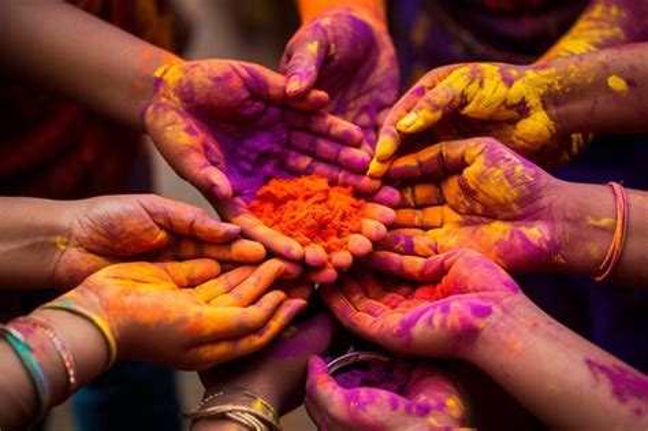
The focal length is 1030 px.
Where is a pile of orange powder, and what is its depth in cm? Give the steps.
Location: (309, 211)
Opposite edges: (256, 199), (360, 223)
Apparent size = √((360 - 256)² + (223 - 199)²) = 107 px
Actual size ≈ 7.7 cm
Distance = focal length × actual size / apparent size = 1030 × 7.7 / 107 = 74.1 cm
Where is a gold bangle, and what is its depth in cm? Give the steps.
Location: (93, 320)
Opposite edges: (55, 301), (116, 349)
Apparent size = √((116 - 55)² + (349 - 301)²) = 78 px
Actual size ≈ 4.8 cm
Distance = focal length × actual size / apparent size = 1030 × 4.8 / 78 = 63.4 cm
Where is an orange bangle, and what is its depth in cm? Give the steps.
Location: (617, 233)
Opposite edges: (606, 279), (622, 188)
Apparent size = √((622 - 606)² + (279 - 188)²) = 92 px
Actual size ≈ 6.4 cm
Distance = focal length × actual size / apparent size = 1030 × 6.4 / 92 = 71.7 cm
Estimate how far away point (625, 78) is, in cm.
77.5
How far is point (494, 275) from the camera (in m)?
0.682
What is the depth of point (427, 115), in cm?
73.8
